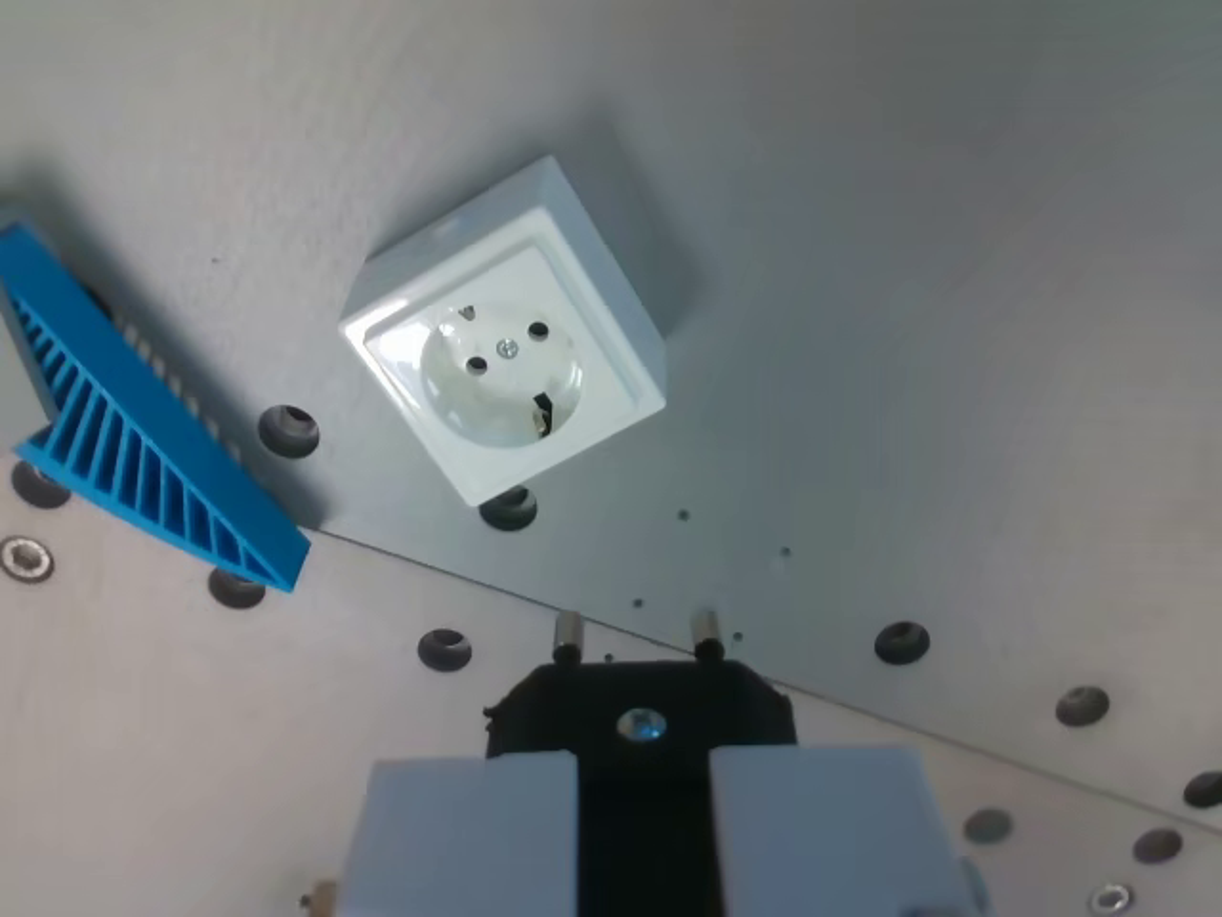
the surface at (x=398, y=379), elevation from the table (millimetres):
49
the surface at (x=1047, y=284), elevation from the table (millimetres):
0
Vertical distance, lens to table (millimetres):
312
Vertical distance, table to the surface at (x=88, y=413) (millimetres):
32
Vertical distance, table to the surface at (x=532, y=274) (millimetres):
49
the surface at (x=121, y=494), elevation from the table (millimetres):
34
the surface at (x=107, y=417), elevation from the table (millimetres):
31
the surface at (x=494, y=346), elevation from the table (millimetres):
33
